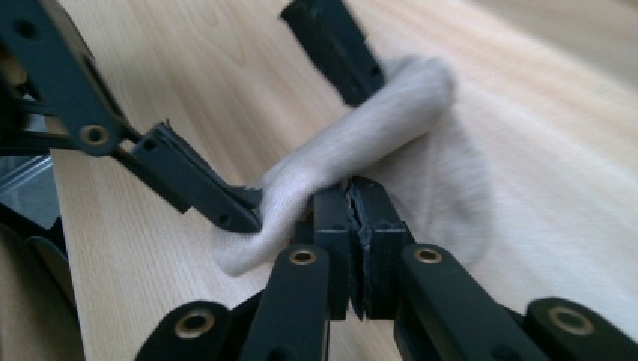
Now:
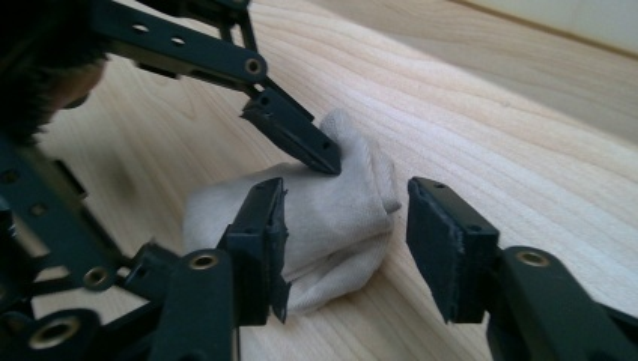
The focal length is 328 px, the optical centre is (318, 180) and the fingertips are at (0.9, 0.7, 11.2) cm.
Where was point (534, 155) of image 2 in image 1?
[631, 150]
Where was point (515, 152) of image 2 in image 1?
[606, 144]
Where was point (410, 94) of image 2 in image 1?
[488, 66]
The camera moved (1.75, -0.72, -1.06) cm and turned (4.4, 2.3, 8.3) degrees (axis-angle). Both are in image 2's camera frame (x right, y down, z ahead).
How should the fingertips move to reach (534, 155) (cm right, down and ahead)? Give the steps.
Same point in image 1: (631, 150)
Lens distortion: small
Without the rotation = (631, 150) rotated by (-4.4, -2.3, -8.3) degrees = (599, 134)
Shift in x = 599 − 534 = 65 px
Pixels from centre = 599 − 318 = 281 px
Depth = (focal length × move right − pixels from centre × move ahead) ÷ shift = (328 × 1.75 − 281 × (-1.06)) ÷ 65 = (574 − (-297.86)) ÷ 65 = 871.86 ÷ 65 = 13.4 cm
Right of the camera = (x − centre x) × depth ÷ focal length = (534 − 318) × 13.4 ÷ 328 = 8.8 cm
Down from the camera = (y − centre y) × depth ÷ focal length = (155 − 180) × 13.4 ÷ 328 = -1.0 cm
Offset = (right, down, depth) − fingertips = (8.8, -1.0, 13.4) − (0.9, 0.7, 11.2) = (7.9, -1.7, 2.2) cm
Would the fingertips close on that exact spot? no
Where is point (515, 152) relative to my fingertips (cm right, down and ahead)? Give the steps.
Same point in image 1: (606, 144)
Lens distortion: small
Without the rotation = (606, 144) rotated by (-4.4, -2.3, -8.3) degrees = (575, 132)
Shift in x = 575 − 515 = 60 px
Pixels from centre = 575 − 318 = 257 px
Depth = (focal length × move right − pixels from centre × move ahead) ÷ shift = (328 × 1.75 − 257 × (-1.06)) ÷ 60 = (574 − (-272.42)) ÷ 60 = 846.42 ÷ 60 = 14.1 cm
Right of the camera = (x − centre x) × depth ÷ focal length = (515 − 318) × 14.1 ÷ 328 = 8.5 cm
Down from the camera = (y − centre y) × depth ÷ focal length = (152 − 180) × 14.1 ÷ 328 = -1.2 cm
Offset = (right, down, depth) − fingertips = (8.5, -1.2, 14.1) − (0.9, 0.7, 11.2) = (7.6, -1.9, 2.9) cm
Would the fingertips close on that exact spot? no
